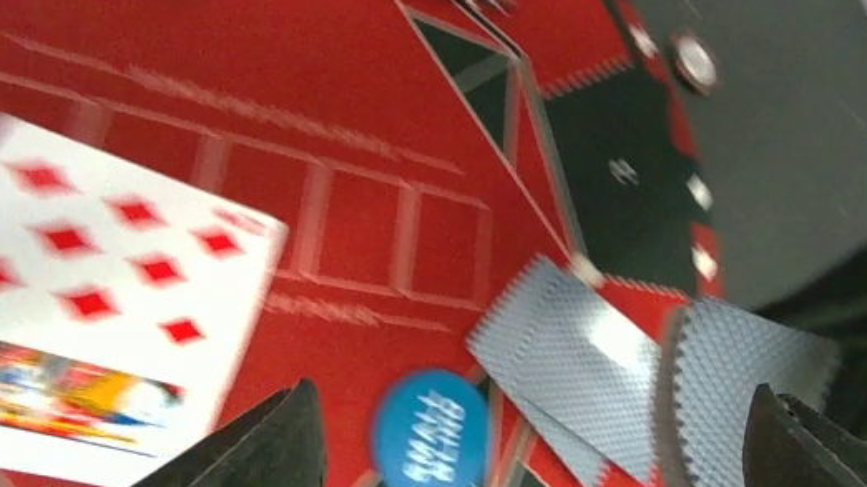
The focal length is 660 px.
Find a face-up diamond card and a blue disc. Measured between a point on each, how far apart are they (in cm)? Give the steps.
Face-up diamond card: at (115, 329), depth: about 19.2 cm
Blue disc: at (427, 437), depth: about 23.9 cm
Difference across the image: about 9.8 cm
Depth difference = 23.9 - 19.2 = 4.7 cm
Total distance = sqrt(difference across the image^2 + depth difference^2) = sqrt(9.8^2 + 4.7^2) = 10.9 cm
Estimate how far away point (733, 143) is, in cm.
41.2
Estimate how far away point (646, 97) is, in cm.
37.1
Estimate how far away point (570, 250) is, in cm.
30.8
